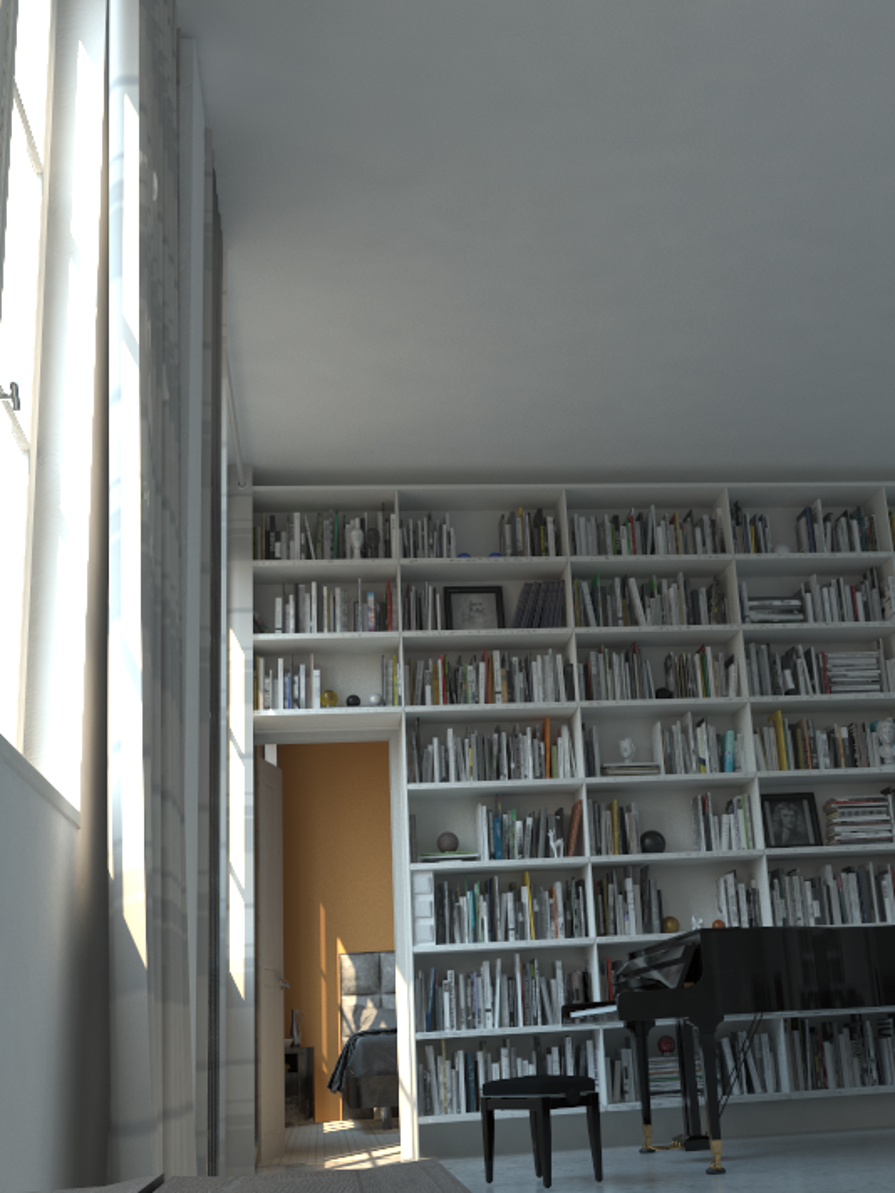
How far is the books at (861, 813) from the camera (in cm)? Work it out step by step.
Opposite edges: (825, 813), (889, 812)
Real size ≈ 31.7 cm
Size in the image = √((889 − 825)² + (813 − 812)²) = 64 px
Focal length ≈ 1490 px
Distance from the camera = focal length × real size / size in the image = 1490 × 31.7 / 64 = 738.0 cm
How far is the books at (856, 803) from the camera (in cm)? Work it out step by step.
Opposite edges: (824, 806), (888, 801)
Real size ≈ 32.1 cm
Size in the image = √((888 − 824)² + (806 − 801)²) = 64 px
Distance from the camera = focal length × real size / size in the image = 1490 × 32.1 / 64 = 747.3 cm
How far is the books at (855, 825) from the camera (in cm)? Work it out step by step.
Opposite edges: (827, 828), (891, 824)
Real size ≈ 31.6 cm
Size in the image = √((891 − 827)² + (828 − 824)²) = 64 px
Distance from the camera = focal length × real size / size in the image = 1490 × 31.6 / 64 = 735.7 cm
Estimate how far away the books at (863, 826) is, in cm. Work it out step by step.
Opposite edges: (826, 827), (893, 826)
Real size ≈ 33.0 cm
Size in the image = √((893 − 826)² + (827 − 826)²) = 67 px
Distance from the camera = focal length × real size / size in the image = 1490 × 33.0 / 67 = 733.9 cm
